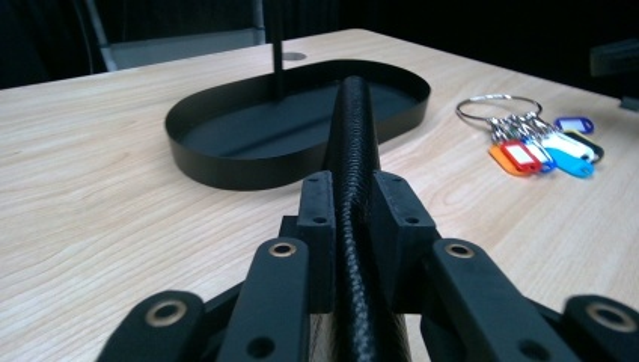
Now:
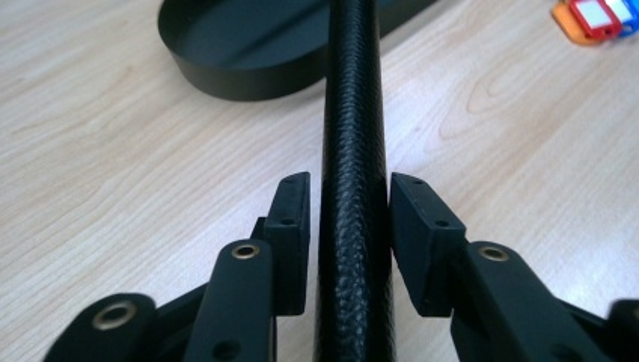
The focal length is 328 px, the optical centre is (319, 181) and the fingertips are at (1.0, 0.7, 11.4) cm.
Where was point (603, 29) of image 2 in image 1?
[529, 165]
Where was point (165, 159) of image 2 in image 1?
[138, 230]
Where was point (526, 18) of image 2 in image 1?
[470, 153]
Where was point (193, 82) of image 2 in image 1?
[184, 169]
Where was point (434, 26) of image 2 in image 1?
[398, 151]
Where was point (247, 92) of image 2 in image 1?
[235, 180]
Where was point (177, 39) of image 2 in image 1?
[176, 136]
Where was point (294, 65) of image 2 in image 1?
[280, 161]
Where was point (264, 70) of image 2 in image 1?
[256, 161]
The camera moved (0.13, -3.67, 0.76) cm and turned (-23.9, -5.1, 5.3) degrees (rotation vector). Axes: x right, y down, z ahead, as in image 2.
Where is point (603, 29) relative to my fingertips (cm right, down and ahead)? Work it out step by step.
In image 1: (529, 165)
Lens distortion: small
Without the rotation = (529, 165) rotated by (23.9, 5.1, -5.3) degrees = (597, -17)
Shift in y = -17 - 29 = -46 px
Pixels from centre = -17 - 181 = -198 px
Depth = (focal length * move down - pixels from centre * move ahead) / shift = (328 * (-3.67) - (-198) * 0.76) / (-46) = (-1203.76 - (-150.48)) / (-46) = -1053.28 / (-46) = 22.9 cm
Right of the camera: about 20.0 cm
Down from the camera: about -10.6 cm
Offset = (right, down, depth) - fingertips = (20.0, -10.6, 22.9) - (1.0, 0.7, 11.4) = (19.0, -11.3, 11.5) cm
Between the fingers? no
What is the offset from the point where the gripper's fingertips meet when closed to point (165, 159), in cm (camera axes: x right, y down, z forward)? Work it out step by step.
In image 1: (138, 230)
Lens distortion: small
Without the rotation = (138, 230) rotated by (23.9, 5.1, -5.3) degrees = (171, 107)
Shift in y = 107 - 159 = -52 px
Pixels from centre = 107 - 181 = -74 px
Depth = (focal length * move down - pixels from centre * move ahead) / shift = (328 * (-3.67) - (-74) * 0.76) / (-52) = (-1203.76 - (-56.24)) / (-52) = -1147.52 / (-52) = 22.1 cm
Right of the camera = (x - centre x) * depth / focal length = (165 - 319) * 22.1 / 328 = -10.4 cm
Down from the camera = (y - centre y) * depth / focal length = (159 - 181) * 22.1 / 328 = -1.5 cm
Offset = (right, down, depth) - fingertips = (-10.4, -1.5, 22.1) - (1.0, 0.7, 11.4) = (-11.4, -2.2, 10.7) cm
Between the fingers? no
